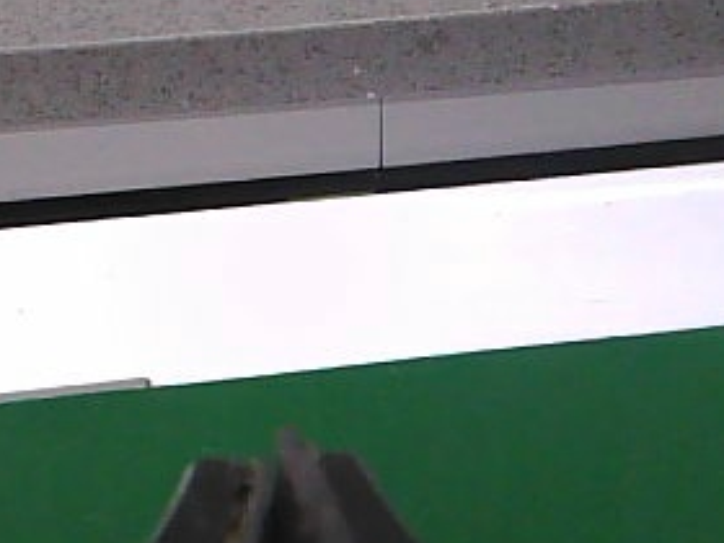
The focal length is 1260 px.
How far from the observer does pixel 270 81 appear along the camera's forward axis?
1.865ft

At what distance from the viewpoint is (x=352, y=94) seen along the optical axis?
58.0cm

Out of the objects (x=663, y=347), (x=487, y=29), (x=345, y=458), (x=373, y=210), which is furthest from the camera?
(x=373, y=210)

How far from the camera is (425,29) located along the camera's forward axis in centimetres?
56.0

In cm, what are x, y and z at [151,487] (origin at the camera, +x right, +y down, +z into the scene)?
(-6.5, 6.7, 38.9)

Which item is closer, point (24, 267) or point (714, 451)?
point (714, 451)

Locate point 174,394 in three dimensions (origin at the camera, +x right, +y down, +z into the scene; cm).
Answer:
(-6.2, 4.1, 41.7)

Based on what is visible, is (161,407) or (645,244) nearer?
(161,407)

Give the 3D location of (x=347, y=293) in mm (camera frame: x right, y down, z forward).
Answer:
(-6, 10, 561)

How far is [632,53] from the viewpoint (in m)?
0.58

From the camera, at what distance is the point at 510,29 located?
56.5 cm

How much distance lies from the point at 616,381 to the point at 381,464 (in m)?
0.08

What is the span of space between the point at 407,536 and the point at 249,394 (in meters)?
0.32

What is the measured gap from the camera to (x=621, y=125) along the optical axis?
619 millimetres

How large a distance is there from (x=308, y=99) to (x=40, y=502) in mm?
257

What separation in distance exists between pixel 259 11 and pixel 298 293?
0.417ft

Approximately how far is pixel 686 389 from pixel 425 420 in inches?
3.31

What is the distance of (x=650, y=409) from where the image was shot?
410mm

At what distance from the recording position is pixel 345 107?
0.59 m

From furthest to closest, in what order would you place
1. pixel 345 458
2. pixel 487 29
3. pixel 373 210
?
pixel 373 210, pixel 487 29, pixel 345 458

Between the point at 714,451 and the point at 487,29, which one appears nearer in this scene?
the point at 714,451

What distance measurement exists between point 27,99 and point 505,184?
0.757 feet

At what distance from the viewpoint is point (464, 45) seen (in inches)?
22.40
